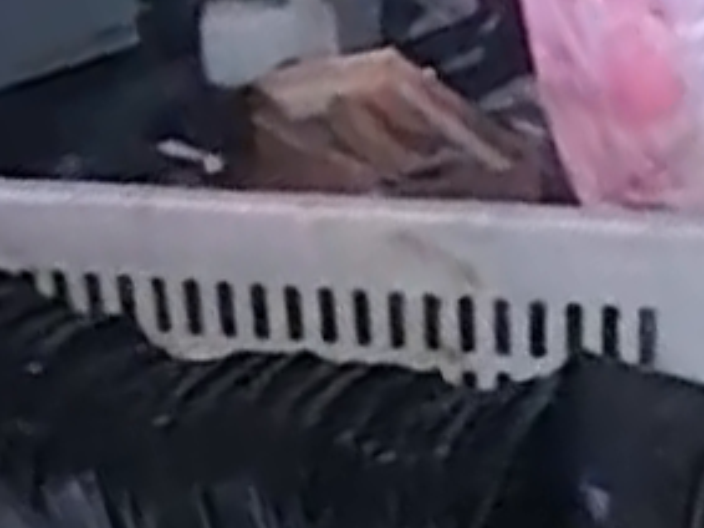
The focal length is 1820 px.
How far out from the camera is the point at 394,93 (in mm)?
1414

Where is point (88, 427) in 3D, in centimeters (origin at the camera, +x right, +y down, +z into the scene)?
(-10.9, 6.7, 75.4)

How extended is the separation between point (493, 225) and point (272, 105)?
2.146 feet

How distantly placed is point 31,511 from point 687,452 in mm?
255

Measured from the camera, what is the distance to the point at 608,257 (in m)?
0.780

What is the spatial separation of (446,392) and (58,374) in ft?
0.552

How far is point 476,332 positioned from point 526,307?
0.029 meters

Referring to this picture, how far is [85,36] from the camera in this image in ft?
4.629

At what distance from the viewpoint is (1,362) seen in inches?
30.76

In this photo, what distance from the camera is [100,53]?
1437 mm

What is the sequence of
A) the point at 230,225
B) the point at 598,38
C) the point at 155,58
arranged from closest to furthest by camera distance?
the point at 230,225
the point at 598,38
the point at 155,58

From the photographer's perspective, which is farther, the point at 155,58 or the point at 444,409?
the point at 155,58

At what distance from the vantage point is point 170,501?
72.8cm

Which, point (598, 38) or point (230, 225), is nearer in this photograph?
point (230, 225)

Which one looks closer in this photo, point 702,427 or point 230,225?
point 702,427

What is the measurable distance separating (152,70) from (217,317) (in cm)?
64.7

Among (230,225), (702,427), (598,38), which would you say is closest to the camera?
(702,427)

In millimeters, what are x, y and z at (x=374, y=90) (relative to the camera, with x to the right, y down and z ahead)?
(17, -135, 1412)

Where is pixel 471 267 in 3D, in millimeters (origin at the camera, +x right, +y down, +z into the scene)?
(52, 2, 787)

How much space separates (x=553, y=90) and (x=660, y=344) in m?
0.341

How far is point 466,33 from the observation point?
1.535 metres

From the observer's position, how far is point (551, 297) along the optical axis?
79.1 cm

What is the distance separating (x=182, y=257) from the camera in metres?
0.818
